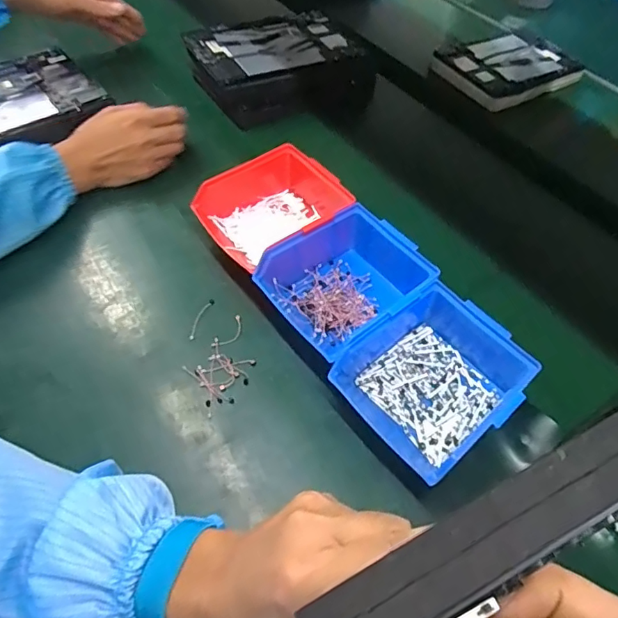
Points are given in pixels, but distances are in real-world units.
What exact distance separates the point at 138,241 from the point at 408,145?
526 mm

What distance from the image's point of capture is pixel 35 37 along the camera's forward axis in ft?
2.356

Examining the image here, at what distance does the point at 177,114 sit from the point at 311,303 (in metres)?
0.291

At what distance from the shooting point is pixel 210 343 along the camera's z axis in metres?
0.481

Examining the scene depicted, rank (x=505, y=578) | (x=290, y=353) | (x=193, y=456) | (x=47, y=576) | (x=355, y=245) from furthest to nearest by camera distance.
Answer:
(x=355, y=245) → (x=290, y=353) → (x=193, y=456) → (x=47, y=576) → (x=505, y=578)

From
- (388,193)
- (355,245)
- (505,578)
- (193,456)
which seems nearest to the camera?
(505,578)

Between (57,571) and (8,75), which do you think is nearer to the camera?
(57,571)

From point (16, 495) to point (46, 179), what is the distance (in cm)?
33.3

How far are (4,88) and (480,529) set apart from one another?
2.450 feet

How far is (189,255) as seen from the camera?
0.552 m

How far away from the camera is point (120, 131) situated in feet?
1.841

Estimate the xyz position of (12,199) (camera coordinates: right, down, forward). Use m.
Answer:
(-0.285, -0.108, 0.500)

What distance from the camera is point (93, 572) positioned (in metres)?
0.289

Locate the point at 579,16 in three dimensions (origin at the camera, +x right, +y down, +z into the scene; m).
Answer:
(0.664, -0.719, 1.132)

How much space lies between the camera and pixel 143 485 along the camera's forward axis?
32.7 centimetres

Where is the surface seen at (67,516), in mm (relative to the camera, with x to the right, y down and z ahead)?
(-135, 115, 301)

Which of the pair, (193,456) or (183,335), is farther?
(183,335)

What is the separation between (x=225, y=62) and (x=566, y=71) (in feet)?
1.890

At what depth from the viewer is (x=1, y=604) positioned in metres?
0.303

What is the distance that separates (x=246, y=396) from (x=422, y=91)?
0.633 metres

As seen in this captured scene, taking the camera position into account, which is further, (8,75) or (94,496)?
(8,75)

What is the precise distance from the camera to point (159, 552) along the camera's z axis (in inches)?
11.79

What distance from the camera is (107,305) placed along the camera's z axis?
50.4cm
